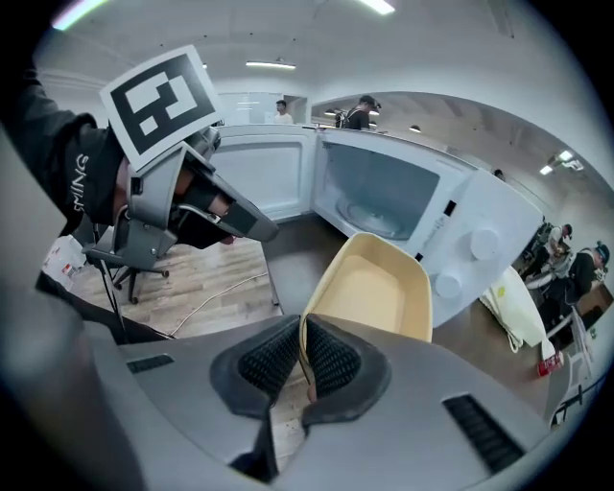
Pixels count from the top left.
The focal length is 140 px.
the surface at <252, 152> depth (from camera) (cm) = 28.6
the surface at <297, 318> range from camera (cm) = 10.4
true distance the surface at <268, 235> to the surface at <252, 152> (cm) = 24.8
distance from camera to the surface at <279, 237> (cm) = 37.5
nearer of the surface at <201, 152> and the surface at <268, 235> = surface at <201, 152>
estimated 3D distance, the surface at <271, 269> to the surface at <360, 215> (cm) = 28.8
